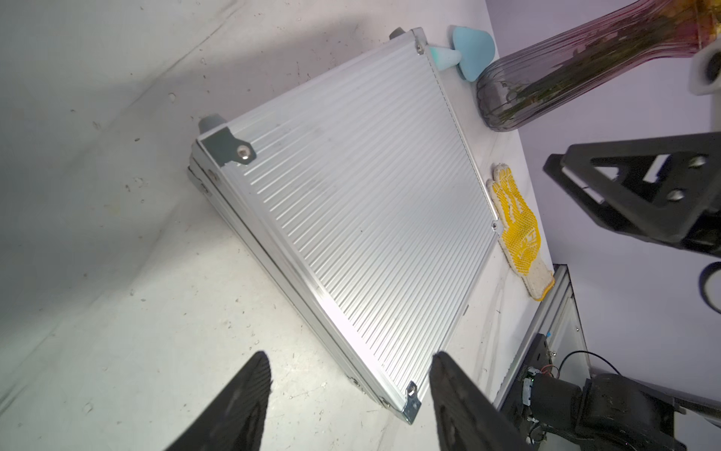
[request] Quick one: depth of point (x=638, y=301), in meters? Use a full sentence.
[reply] Seen from the camera, point (x=638, y=301) lies at a depth of 0.521 meters.
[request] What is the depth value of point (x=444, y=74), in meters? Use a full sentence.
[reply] Relative to the camera, point (x=444, y=74) sits at a depth of 0.348 meters.
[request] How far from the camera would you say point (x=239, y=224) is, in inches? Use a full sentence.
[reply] The range from the camera to point (x=239, y=224) is 5.8 inches.
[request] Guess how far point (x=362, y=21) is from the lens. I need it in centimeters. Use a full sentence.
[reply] The range from the camera to point (x=362, y=21) is 26.3 centimeters.
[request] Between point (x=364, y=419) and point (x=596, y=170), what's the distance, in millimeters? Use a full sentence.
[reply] The real-world distance between point (x=364, y=419) and point (x=596, y=170) is approximately 272 millimeters.
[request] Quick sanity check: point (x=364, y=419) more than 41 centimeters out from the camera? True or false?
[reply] false
